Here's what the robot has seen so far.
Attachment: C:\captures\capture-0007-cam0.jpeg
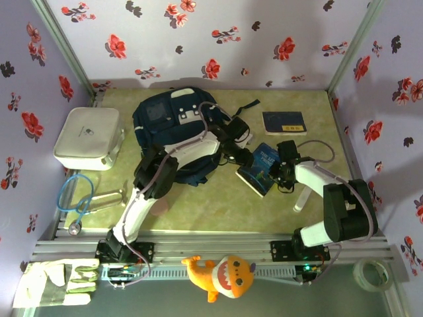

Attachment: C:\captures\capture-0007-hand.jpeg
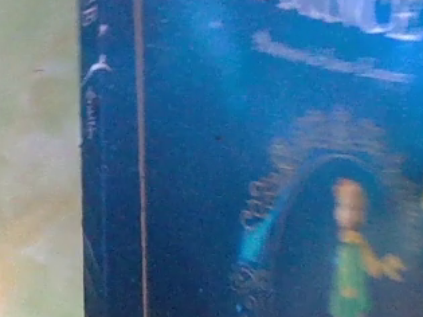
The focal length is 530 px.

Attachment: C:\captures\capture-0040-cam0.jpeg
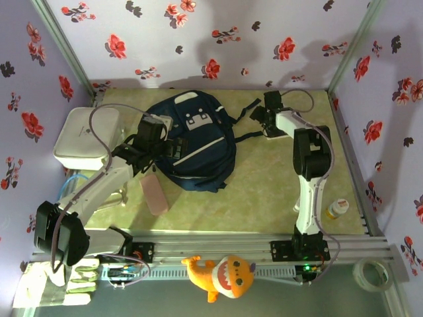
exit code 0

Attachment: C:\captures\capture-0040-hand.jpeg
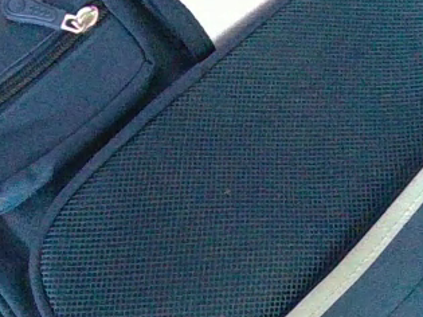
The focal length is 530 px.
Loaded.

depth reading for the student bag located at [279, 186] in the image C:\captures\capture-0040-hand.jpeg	8.6 inches
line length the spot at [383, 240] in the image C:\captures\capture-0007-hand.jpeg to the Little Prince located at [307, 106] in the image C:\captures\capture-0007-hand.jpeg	1.9 inches
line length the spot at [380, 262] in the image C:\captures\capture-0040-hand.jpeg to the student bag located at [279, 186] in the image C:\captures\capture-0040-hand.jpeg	1.9 inches
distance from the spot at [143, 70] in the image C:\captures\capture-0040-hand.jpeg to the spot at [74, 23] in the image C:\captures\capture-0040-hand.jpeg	1.5 inches
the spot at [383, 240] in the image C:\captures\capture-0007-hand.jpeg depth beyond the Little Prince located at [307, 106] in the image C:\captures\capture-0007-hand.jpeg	0.9 inches
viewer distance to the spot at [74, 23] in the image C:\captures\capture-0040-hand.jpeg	9.3 inches
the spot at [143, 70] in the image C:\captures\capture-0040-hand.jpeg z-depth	9.2 inches
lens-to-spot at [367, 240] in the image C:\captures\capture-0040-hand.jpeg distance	8.5 inches
